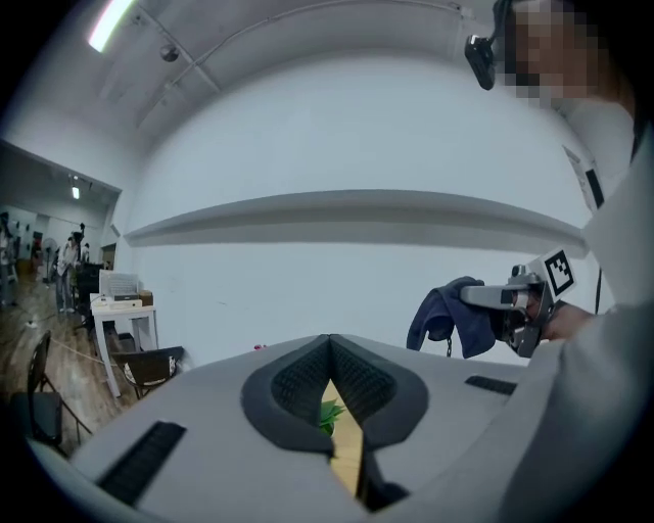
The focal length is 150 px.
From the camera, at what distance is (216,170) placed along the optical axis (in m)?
0.661

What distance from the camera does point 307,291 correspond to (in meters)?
0.661

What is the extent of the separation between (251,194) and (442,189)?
0.733 meters

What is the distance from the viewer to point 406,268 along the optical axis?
1.928 feet

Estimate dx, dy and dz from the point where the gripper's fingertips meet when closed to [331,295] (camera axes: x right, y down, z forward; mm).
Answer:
(7, 91, 528)

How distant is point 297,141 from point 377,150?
34.6 centimetres

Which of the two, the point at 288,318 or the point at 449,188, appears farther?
the point at 288,318

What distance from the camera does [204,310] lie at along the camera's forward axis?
0.773 metres

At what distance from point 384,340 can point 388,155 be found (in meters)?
0.726

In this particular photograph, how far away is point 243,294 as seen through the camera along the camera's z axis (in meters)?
0.723

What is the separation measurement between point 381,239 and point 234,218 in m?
0.783

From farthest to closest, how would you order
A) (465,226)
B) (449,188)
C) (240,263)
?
(240,263) → (465,226) → (449,188)

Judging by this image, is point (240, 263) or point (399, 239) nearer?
point (399, 239)

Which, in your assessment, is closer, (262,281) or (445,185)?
(445,185)

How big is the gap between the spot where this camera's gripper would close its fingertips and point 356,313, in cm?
53.8

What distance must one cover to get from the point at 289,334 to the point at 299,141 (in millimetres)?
868

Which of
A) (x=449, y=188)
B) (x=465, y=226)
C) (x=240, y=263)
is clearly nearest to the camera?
(x=449, y=188)

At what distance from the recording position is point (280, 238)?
0.710 metres

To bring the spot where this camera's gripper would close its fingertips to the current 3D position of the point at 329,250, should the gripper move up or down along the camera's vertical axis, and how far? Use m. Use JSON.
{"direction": "up", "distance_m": 0.099}

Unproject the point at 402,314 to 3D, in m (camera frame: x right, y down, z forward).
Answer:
(0.301, 0.214, 0.573)

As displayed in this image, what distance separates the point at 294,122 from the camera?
59.3cm

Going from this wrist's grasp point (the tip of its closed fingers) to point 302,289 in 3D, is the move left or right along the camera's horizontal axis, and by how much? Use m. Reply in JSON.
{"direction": "left", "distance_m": 0.118}

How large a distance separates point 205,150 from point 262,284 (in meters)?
0.971

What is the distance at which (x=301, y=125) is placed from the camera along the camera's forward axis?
22.87 inches

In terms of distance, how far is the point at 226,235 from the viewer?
78.3cm

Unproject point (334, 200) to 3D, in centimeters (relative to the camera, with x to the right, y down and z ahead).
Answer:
(2.7, -24.3, 59.1)

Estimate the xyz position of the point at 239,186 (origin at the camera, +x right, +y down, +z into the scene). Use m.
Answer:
(-0.399, -0.340, 0.602)
